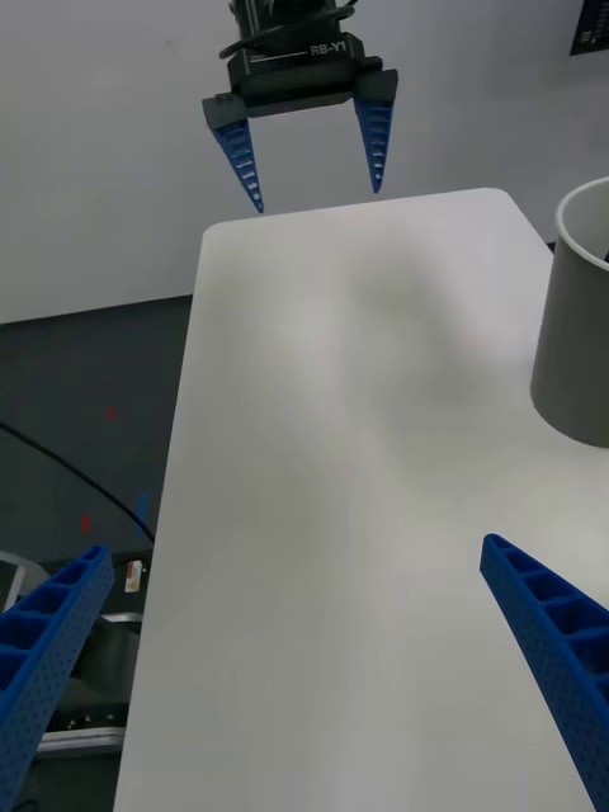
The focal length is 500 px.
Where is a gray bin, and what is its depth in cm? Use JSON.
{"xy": [577, 316], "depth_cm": 46.8}
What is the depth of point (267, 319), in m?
0.78
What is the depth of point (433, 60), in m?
1.54
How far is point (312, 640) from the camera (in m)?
0.45
